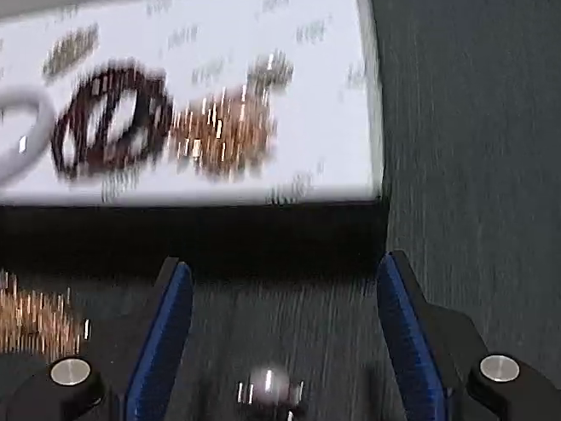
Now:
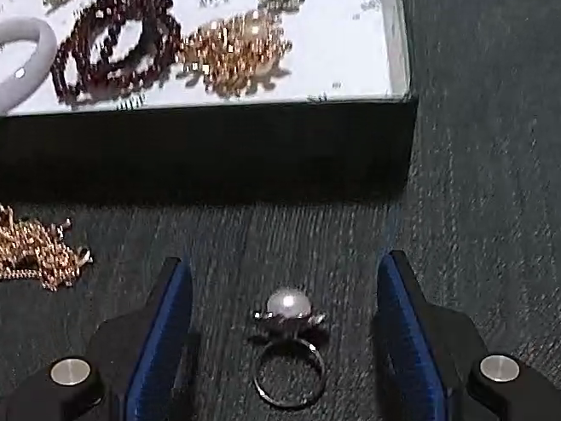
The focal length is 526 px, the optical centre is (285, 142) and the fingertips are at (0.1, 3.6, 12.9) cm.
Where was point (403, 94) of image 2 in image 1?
[379, 180]
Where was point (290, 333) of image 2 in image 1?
[271, 403]
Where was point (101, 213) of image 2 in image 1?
[99, 287]
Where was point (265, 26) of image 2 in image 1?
[252, 107]
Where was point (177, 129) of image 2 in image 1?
[169, 209]
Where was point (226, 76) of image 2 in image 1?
[215, 156]
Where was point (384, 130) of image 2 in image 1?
[362, 215]
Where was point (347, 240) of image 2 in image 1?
[326, 318]
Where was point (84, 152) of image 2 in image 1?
[82, 228]
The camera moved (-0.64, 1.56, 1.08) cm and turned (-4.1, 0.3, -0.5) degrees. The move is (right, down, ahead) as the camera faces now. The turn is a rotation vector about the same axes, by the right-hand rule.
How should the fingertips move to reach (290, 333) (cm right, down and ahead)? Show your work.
Match in image 1: (271, 403)
Lens distortion: too large to triangulate
Depth ~ 12.8 cm
Right of the camera ~ 0.1 cm
Down from the camera ~ 4.9 cm
Offset = (right, down, depth) - fingertips = (0.1, 4.9, 12.8) - (0.1, 3.6, 12.9) = (0.0, 1.3, -0.1) cm
Between the fingers? maybe
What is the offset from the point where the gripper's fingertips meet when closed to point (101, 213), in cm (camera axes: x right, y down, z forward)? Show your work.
Match in image 1: (99, 287)
Lens distortion: too large to triangulate
Depth ~ 16.9 cm
Right of the camera ~ -6.2 cm
Down from the camera ~ 2.4 cm
Offset = (right, down, depth) - fingertips = (-6.2, 2.4, 16.9) - (0.1, 3.6, 12.9) = (-6.3, -1.2, 4.0) cm
Between the fingers? no
